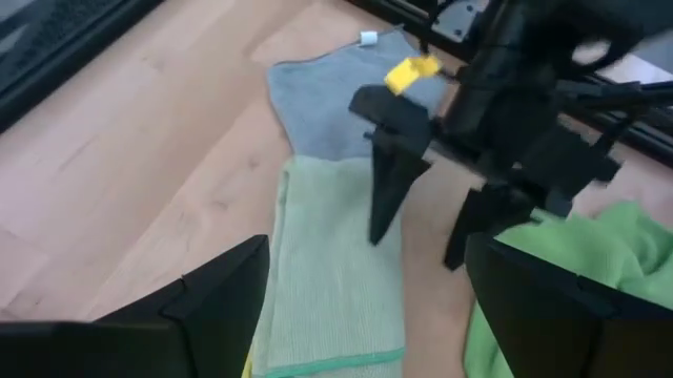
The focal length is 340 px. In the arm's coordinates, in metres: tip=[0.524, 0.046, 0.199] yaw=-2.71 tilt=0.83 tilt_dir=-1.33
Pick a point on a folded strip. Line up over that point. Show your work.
Folded strip: pixel (335, 275)
Where the gripper would land: (309, 313)
Error right in the image ≈ 0.020 m
Error up in the image ≈ 0.029 m
Image right, in the arm's axes = (cos(yaw), sin(yaw)) = (cos(-2.71), sin(-2.71)) = (-0.908, -0.418)
Image up, in the arm's axes = (-sin(yaw), cos(yaw)) = (0.418, -0.908)
Move = error right × image right + error up × image up = 0.020 × (-0.908, -0.418) + 0.029 × (0.418, -0.908) = (-0.006, -0.035) m
Goal = tip + move = (0.524, 0.046) + (-0.006, -0.035) = (0.518, 0.011) m
Distance to move = √((-0.006)² + (-0.035)²) = 0.036 m
Lined up before the move (within 0.02 m)? 0.036 ≥ 0.02, so no
